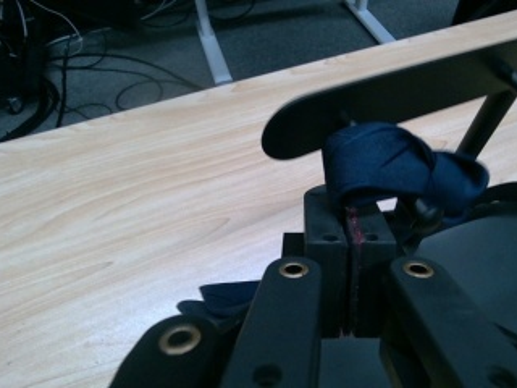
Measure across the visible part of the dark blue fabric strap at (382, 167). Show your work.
True span ≈ 4.2 cm
Opposite edges: (324, 161), (488, 178)
Apparent span = sqrt((488 - 324)^2 + (178 - 161)^2) = 165 px
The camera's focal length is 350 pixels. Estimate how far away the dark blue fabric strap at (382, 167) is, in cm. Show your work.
Depth = focal length * true span / apparent span = 350 * 4.2 / 165 = 8.9 cm
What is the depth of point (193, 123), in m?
0.368
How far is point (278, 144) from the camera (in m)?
0.101
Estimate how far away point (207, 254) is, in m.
0.285
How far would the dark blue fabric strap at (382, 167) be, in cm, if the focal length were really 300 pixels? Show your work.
Depth = focal length * true span / apparent span = 300 * 4.2 / 165 = 7.6 cm
